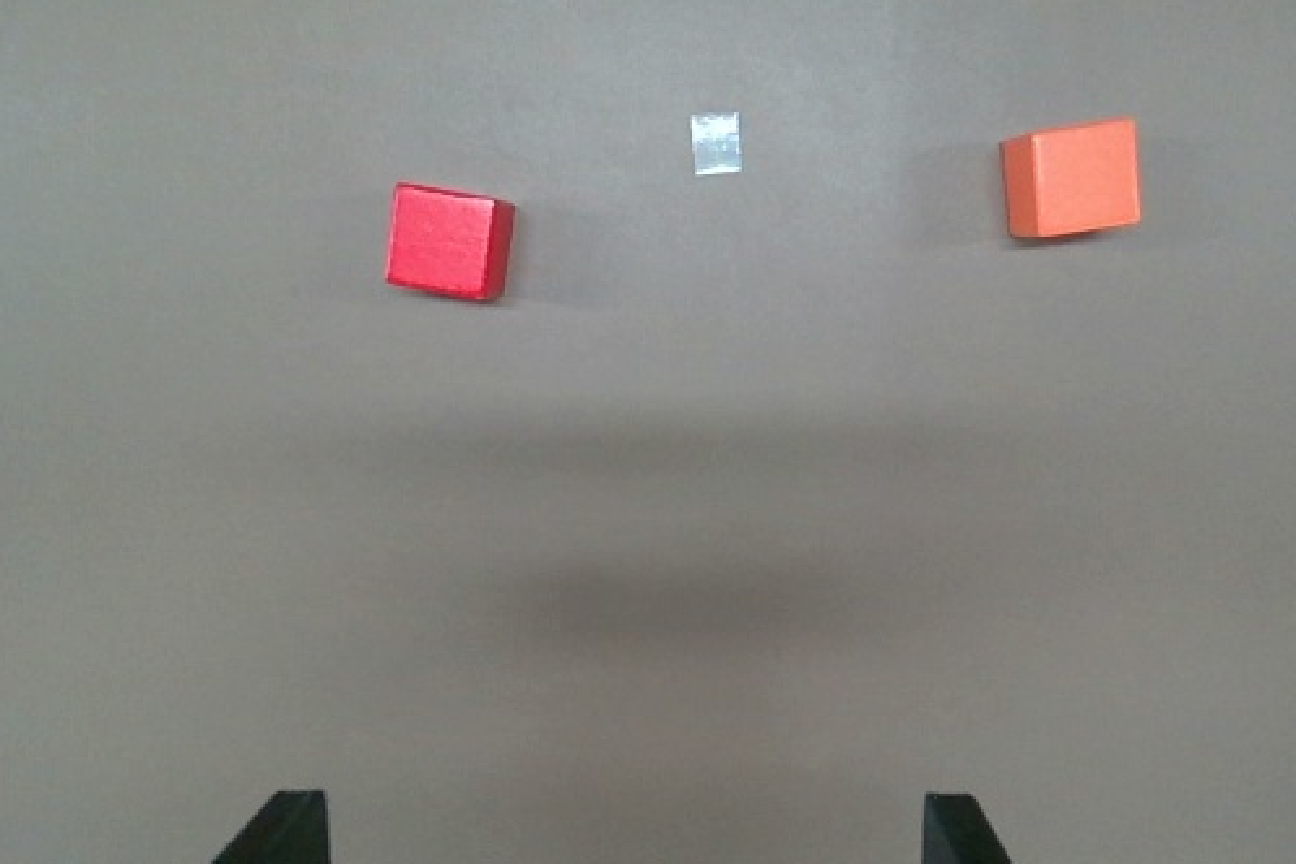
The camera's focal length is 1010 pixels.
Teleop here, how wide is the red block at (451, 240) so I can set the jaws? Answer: Something like 5.7 centimetres.
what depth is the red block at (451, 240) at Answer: About 48.8 centimetres from the camera.
